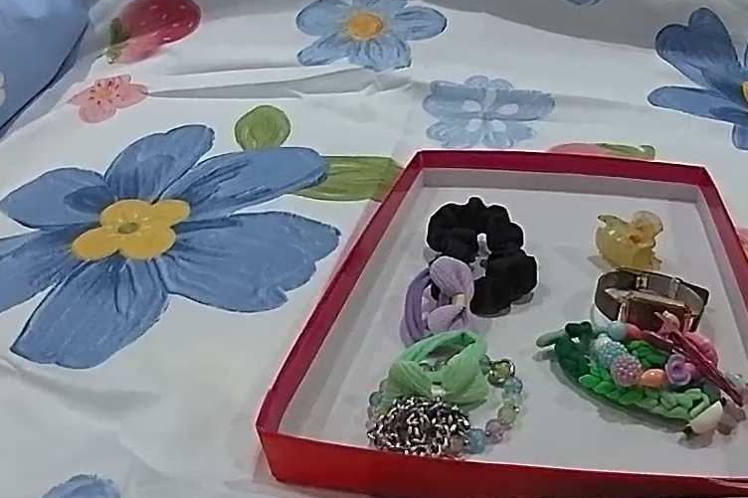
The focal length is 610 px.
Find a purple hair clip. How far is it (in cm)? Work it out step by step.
Pixel: (440, 291)
Edges: (405, 297), (468, 304)
Apparent size = sqrt((468 - 405)^2 + (304 - 297)^2) = 63 px
Physical size ≈ 3.2 cm
Depth = focal length * physical size / apparent size = 610 * 3.2 / 63 = 31.0 cm
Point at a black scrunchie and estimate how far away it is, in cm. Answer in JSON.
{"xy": [456, 229], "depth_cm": 35.3}
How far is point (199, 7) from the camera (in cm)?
56.3
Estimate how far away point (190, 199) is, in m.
0.398
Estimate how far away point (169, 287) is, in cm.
32.8
